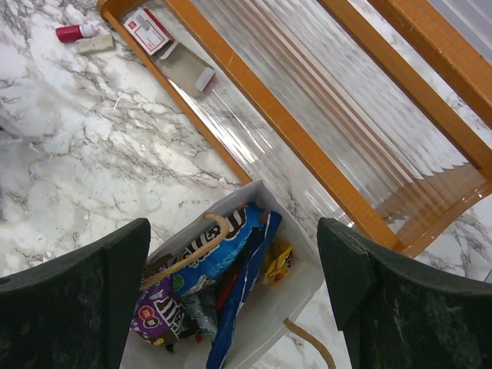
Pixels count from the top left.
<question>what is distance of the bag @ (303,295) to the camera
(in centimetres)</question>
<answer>22.8</answer>
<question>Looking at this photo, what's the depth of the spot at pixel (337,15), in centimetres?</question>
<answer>29.6</answer>
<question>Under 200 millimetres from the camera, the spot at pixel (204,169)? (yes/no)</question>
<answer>no</answer>
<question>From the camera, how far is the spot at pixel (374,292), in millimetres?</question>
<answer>87</answer>
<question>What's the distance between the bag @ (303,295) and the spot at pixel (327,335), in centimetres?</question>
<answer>21.6</answer>
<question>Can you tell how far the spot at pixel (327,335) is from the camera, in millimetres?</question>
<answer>399</answer>
